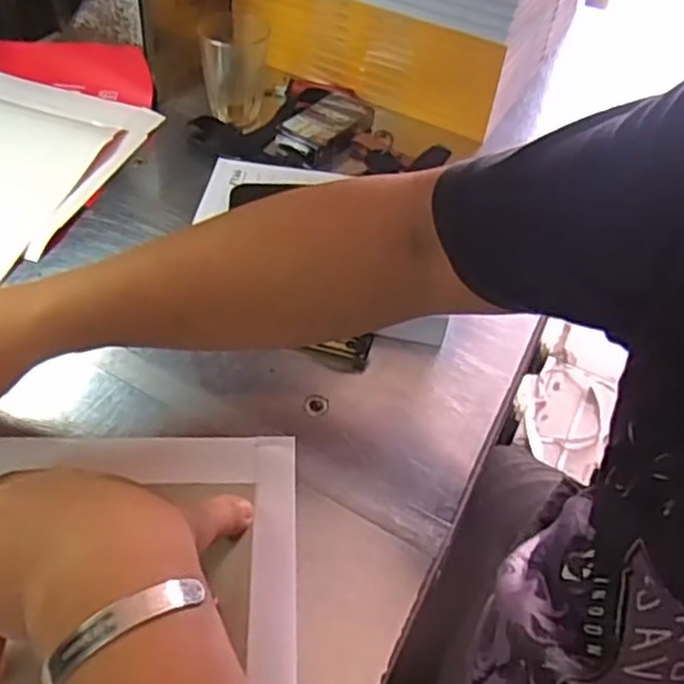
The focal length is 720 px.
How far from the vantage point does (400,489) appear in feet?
1.522

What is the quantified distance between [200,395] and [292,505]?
0.098 metres

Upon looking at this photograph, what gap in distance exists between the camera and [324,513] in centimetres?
45.0

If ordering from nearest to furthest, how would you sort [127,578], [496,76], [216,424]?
[127,578] < [216,424] < [496,76]

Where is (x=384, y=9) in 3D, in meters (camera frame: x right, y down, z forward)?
(0.040, -0.317, 0.640)

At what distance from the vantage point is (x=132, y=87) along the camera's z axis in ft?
2.189

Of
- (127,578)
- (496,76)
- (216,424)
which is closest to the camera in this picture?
(127,578)

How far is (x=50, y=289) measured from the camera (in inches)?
15.52

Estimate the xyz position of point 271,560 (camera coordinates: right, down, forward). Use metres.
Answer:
(-0.041, 0.119, 0.433)

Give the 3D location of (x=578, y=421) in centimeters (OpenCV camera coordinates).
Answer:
(44.8, 14.0, 141.6)

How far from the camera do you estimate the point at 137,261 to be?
399mm

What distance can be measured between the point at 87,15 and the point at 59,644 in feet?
1.951

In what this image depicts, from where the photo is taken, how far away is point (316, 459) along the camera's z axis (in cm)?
47.3

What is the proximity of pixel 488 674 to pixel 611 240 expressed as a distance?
0.677 feet

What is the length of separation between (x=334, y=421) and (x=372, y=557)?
92 millimetres

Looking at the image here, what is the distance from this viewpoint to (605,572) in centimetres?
31.3

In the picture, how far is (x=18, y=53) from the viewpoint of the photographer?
0.691 metres

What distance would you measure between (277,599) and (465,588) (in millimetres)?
196

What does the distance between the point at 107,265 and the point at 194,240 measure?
0.050 metres

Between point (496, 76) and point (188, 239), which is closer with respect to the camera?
point (188, 239)

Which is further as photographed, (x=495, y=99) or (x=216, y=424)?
(x=495, y=99)

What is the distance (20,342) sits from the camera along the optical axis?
38.1cm

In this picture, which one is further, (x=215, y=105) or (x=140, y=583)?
(x=215, y=105)
